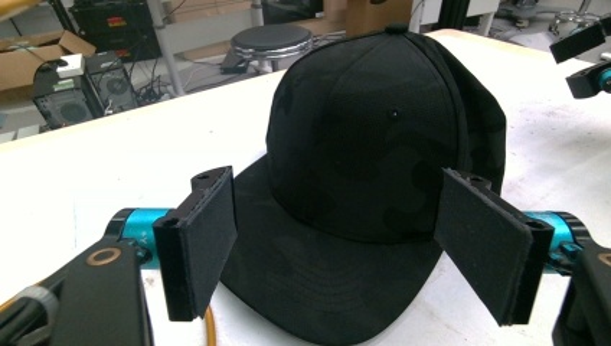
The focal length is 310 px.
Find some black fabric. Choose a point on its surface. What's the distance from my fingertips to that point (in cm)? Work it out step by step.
Where the fingertips would meet: at (332, 193), depth: about 11.4 cm
Black fabric: at (378, 118), depth: about 19.7 cm
Forward = object depth - fingertip depth = 19.7 - 11.4 = 8.3 cm
Right of the fingertips: about 3.6 cm
Down from the fingertips: about -4.2 cm
Total distance = sqrt(forward^2 + right^2 + down^2) = sqrt(8.3^2 + 3.6^2 + (-4.2)^2) = 10.0 cm
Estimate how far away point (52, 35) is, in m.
2.167
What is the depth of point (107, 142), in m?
0.363
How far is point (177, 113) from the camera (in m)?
0.411
